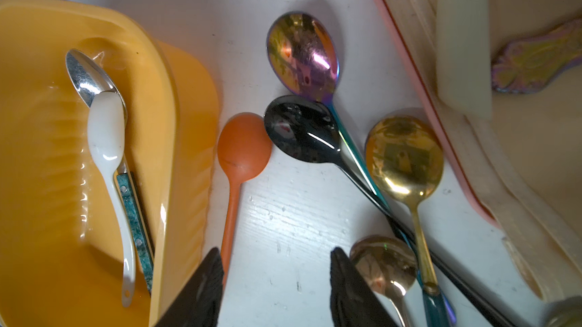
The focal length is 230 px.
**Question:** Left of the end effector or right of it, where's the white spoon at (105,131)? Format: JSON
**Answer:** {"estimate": "left"}

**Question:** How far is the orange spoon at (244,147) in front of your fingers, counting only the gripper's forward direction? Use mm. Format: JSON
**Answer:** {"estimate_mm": 73}

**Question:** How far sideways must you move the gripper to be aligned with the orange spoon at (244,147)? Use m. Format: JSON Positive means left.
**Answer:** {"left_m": 0.020}

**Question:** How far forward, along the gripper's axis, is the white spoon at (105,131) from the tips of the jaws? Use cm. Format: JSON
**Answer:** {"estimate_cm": 9.8}

